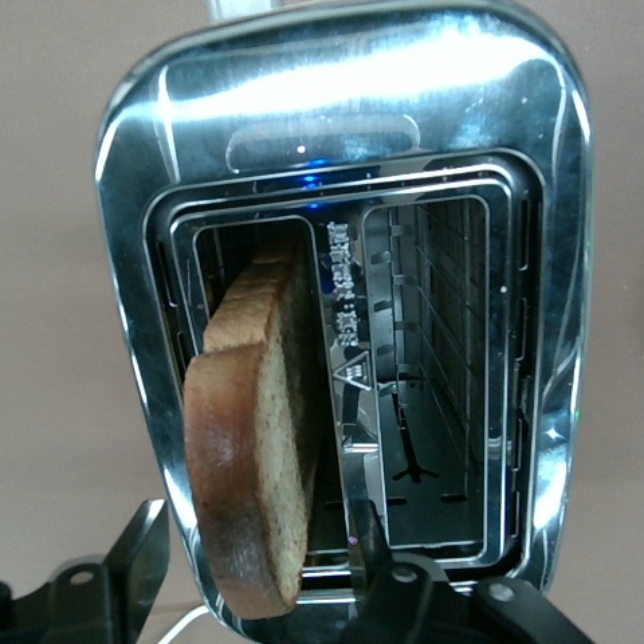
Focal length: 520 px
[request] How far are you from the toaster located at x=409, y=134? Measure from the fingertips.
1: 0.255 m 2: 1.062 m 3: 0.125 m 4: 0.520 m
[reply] 3
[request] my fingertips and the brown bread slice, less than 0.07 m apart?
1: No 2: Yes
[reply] 2
